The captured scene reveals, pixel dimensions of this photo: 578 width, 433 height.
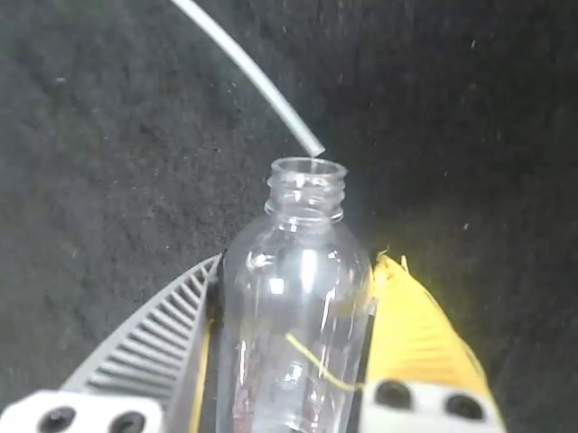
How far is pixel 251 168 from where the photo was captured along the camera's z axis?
0.492ft

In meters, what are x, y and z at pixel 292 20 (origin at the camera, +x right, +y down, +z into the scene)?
(0.004, -0.064, 0.137)

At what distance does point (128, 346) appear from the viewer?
0.091m

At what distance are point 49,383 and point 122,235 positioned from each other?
0.090 metres

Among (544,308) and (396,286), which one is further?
(544,308)

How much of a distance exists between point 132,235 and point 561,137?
158 mm

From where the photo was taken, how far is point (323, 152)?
14.7 cm

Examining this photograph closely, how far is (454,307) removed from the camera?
0.519 ft

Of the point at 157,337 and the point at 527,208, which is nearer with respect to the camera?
the point at 157,337

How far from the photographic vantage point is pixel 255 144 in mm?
147

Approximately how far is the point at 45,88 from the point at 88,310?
0.303ft

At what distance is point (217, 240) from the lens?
16.0 centimetres

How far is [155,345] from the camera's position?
3.66 inches

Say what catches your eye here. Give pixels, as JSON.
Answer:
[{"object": "clear uncapped bottle", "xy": [298, 316]}]

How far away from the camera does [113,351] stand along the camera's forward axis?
8.9cm

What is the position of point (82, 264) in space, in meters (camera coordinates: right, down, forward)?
(-0.082, 0.022, 0.173)

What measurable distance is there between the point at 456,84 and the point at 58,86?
0.460 feet
